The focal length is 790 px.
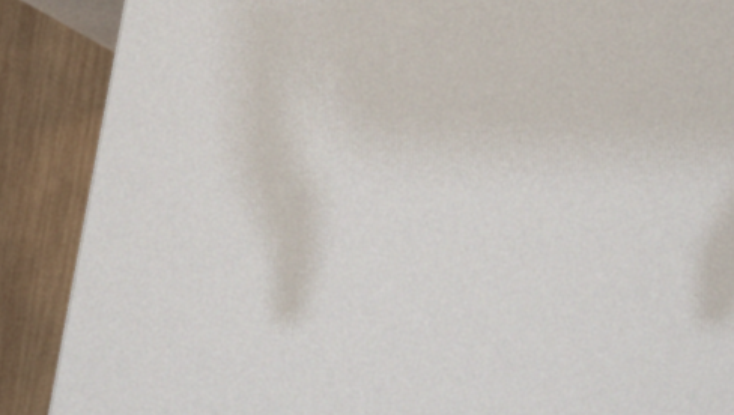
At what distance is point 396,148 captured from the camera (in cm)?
24.2

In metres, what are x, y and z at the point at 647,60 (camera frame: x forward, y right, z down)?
(0.234, 0.086, -0.045)

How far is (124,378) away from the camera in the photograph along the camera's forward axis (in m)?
0.249

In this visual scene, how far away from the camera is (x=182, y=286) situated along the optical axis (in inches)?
9.78

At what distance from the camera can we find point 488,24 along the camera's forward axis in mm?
241

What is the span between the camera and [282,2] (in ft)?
0.818

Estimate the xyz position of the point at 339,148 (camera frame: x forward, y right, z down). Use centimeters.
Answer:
(24.5, -0.8, -1.8)

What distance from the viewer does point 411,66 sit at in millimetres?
243

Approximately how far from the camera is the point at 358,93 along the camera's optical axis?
0.803ft

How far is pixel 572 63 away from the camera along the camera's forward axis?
23.7 cm

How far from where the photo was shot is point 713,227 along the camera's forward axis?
22.8 cm

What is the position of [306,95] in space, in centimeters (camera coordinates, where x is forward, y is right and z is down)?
(24.7, -1.8, -3.4)
